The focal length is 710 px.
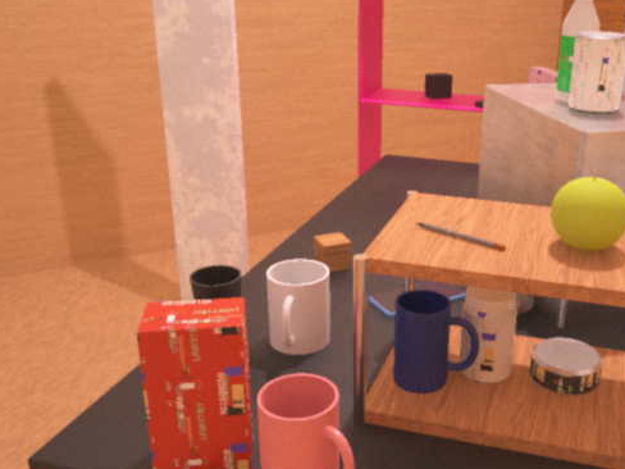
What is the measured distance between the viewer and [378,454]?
76.8 cm

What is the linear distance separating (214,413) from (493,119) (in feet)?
2.359

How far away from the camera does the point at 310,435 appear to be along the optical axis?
66.7cm

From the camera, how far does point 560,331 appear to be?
997 millimetres

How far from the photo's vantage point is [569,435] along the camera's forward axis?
0.755m

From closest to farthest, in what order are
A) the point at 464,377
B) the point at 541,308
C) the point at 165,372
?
the point at 165,372 < the point at 464,377 < the point at 541,308

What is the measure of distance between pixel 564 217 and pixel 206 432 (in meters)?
0.426

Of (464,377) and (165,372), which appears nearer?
(165,372)

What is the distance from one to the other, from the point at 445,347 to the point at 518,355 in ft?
0.461

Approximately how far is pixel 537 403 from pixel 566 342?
10.0 centimetres

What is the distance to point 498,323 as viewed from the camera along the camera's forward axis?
81.6cm

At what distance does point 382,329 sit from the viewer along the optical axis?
40.10 inches

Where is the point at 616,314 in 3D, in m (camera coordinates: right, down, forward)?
(0.446, 0.118, 1.005)

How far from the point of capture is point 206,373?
70.4 cm

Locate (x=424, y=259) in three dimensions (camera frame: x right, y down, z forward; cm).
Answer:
(11.7, 2.6, 73.6)

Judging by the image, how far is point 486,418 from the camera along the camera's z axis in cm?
79.0
